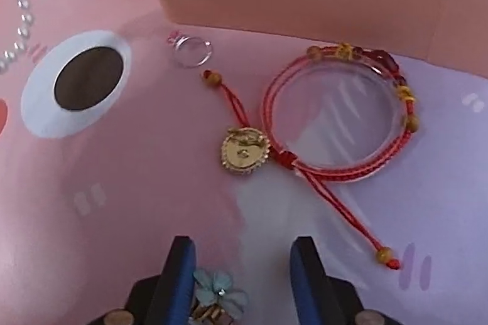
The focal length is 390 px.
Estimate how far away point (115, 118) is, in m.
0.170
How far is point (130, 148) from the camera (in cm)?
16.2
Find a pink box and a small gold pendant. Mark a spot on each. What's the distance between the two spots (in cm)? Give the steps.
Pink box: pixel (458, 25), depth ≈ 13.3 cm
Small gold pendant: pixel (245, 149), depth ≈ 14.7 cm
Gap across the image ≈ 10.0 cm
Depth gap = 14.7 - 13.3 = 1.4 cm
Straight-line distance = √(gap across the image² + depth gap²) = √(10.0² + 1.4²) = 10.1 cm
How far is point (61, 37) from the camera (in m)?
0.206
